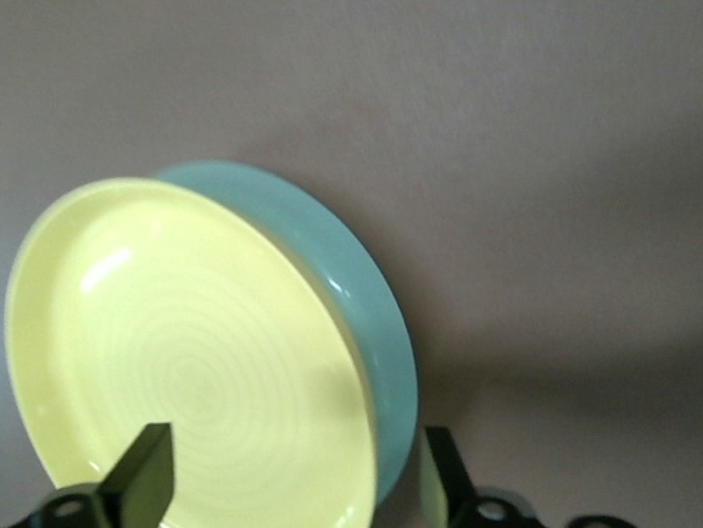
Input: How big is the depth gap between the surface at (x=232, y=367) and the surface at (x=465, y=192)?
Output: around 0.040 m
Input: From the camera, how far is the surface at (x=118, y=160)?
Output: around 0.259 m
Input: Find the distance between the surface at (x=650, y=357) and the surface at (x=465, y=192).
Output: around 0.080 m
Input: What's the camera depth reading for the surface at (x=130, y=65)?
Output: around 0.243 m
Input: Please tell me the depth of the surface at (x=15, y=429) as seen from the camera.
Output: around 0.343 m
